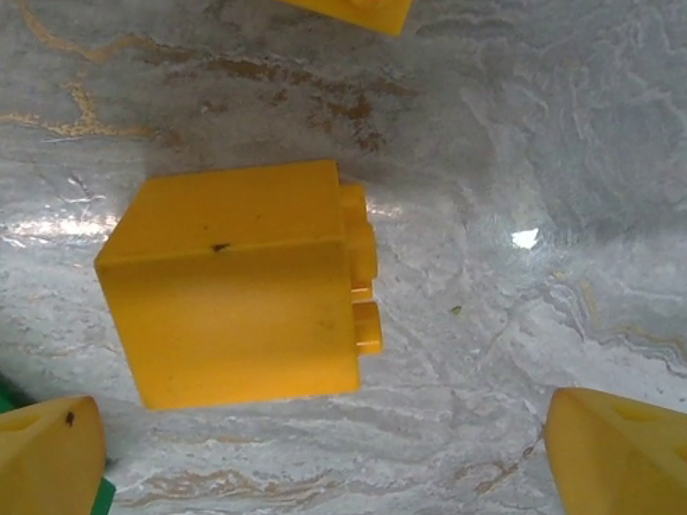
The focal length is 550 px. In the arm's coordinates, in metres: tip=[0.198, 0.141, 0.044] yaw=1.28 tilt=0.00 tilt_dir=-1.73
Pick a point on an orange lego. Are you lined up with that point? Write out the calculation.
Orange lego: pixel (238, 284)
Going straight down, the gripper lands at: (325, 409)
Offset right in the image ≈ -0.012 m
Offset up in the image ≈ 0.027 m
Image right, in the arm's axes = (cos(yaw), sin(yaw)) = (cos(1.28), sin(1.28)) = (0.287, 0.958)
Image up, in the arm's axes = (-sin(yaw), cos(yaw)) = (-0.958, 0.287)
Move = offset right · image right + offset up · image up = -0.012 · (0.287, 0.958) + 0.027 · (-0.958, 0.287) = (-0.029, -0.004) m
Target = tip + move = (0.198, 0.141) + (-0.029, -0.004) = (0.169, 0.137) m
Length of the move = √((-0.029)² + (-0.004)²) = 0.029 m
Lined up (within 0.02 m)? 0.029 ≥ 0.02, so no
